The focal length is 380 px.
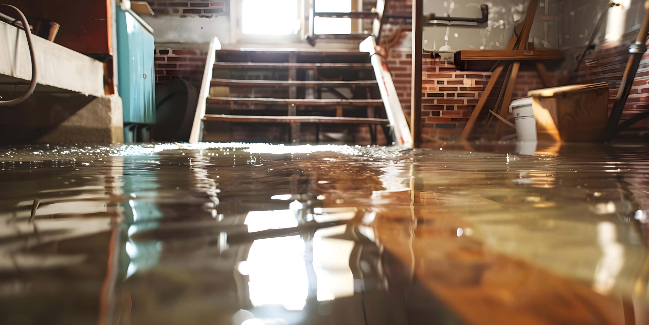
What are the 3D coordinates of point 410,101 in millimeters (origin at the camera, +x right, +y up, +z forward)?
(1054, 750, 4637)

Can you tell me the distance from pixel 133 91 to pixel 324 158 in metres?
2.21

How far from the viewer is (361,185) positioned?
2.45 feet

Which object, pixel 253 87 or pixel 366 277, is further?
pixel 253 87

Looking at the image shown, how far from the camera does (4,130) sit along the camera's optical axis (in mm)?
2645

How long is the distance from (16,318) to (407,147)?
2185 millimetres

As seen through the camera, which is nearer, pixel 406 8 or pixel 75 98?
pixel 75 98

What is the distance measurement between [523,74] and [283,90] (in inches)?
119

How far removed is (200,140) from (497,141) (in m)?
3.02

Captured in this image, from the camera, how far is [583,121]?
3.42 meters

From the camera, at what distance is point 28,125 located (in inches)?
100

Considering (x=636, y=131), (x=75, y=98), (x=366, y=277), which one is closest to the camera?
(x=366, y=277)

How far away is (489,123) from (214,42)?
3315 millimetres

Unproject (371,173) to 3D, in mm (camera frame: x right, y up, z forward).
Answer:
(121, -27, 965)

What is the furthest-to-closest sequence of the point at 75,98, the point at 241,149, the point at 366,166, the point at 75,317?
1. the point at 75,98
2. the point at 241,149
3. the point at 366,166
4. the point at 75,317

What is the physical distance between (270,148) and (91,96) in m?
1.42

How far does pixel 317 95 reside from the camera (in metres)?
3.90

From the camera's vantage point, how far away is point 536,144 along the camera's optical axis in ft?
10.3

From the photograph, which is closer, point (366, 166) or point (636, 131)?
point (366, 166)

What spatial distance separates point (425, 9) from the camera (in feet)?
15.8

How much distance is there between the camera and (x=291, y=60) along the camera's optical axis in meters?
3.81

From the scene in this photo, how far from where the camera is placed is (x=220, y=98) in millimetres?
3158

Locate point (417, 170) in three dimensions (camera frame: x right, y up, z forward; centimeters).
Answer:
(25, -2, 103)
